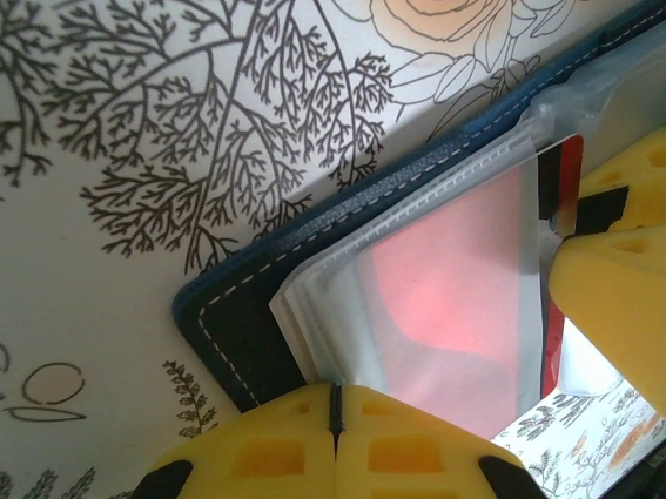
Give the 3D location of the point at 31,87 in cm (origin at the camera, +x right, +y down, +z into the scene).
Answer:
(-3.2, -1.7, 4.7)

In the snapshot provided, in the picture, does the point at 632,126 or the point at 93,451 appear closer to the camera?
the point at 93,451

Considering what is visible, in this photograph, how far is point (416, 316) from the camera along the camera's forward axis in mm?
91

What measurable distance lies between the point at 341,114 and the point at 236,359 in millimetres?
44

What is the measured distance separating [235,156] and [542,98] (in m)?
0.064

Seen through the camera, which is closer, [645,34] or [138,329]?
[138,329]

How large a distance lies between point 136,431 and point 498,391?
0.294ft

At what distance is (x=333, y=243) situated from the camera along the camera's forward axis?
0.077 meters

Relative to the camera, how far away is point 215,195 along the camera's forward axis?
65mm

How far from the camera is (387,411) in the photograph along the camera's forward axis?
0.078 meters

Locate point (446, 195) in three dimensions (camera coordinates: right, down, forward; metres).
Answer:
(0.020, -0.010, 0.082)

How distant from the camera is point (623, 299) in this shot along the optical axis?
0.085m

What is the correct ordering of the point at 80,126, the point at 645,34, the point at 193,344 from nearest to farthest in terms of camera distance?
1. the point at 80,126
2. the point at 193,344
3. the point at 645,34

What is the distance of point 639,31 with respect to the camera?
0.105 meters

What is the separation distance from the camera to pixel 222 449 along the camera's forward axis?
0.221ft

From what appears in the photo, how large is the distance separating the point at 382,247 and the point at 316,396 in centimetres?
3.0

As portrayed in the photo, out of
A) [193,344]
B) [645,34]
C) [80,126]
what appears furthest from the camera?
[645,34]

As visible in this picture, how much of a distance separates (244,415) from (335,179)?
0.042 metres

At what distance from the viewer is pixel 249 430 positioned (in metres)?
0.072

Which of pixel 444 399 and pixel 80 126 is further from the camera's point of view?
pixel 444 399

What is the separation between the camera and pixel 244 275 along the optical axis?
0.232ft

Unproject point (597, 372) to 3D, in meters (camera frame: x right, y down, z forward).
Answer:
(0.088, 0.041, 0.154)
